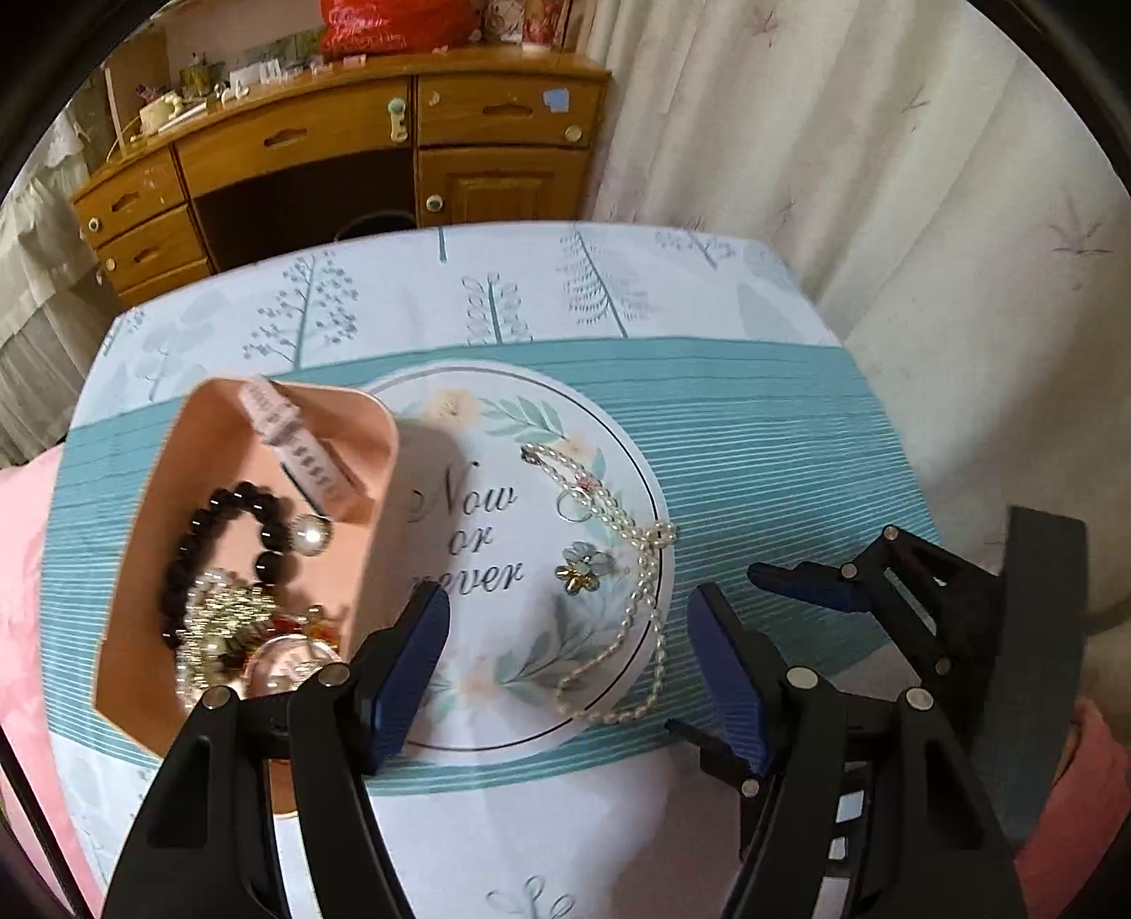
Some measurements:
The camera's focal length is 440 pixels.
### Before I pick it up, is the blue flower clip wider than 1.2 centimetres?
yes

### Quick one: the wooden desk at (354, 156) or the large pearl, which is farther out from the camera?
wooden desk

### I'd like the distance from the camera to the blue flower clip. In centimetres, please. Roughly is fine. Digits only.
20

